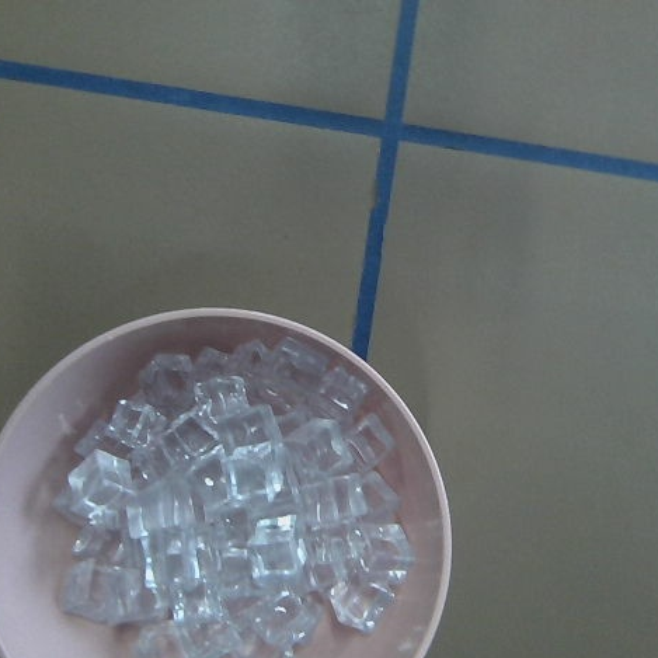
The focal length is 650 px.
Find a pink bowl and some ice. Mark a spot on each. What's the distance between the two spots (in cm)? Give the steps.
Pink bowl: at (21, 539), depth: about 29.7 cm
Ice: at (162, 651), depth: about 31.7 cm
Offset in the image plane: about 8.5 cm
Depth offset = 31.7 - 29.7 = 2.0 cm
Total distance = sqrt(offset in the image plane^2 + depth offset^2) = sqrt(8.5^2 + 2.0^2) = 8.7 cm
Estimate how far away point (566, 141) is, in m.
0.376
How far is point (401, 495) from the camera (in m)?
0.326
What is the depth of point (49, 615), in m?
0.304
